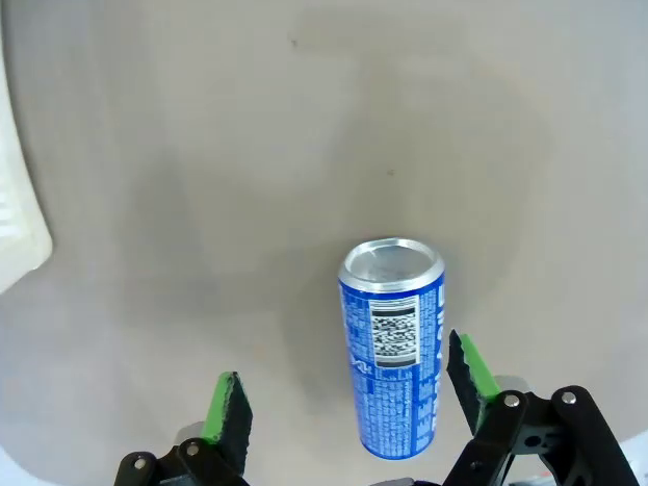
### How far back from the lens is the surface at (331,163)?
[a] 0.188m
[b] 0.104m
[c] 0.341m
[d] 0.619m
[a]

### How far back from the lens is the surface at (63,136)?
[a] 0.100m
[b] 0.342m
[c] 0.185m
[c]

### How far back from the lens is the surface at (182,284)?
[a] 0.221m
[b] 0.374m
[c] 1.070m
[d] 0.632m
[a]

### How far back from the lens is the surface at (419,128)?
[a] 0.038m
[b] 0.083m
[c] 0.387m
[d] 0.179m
[d]

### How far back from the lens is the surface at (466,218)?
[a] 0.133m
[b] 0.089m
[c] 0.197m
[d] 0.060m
[c]

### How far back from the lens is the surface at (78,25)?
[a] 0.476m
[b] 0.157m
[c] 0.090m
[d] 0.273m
[b]

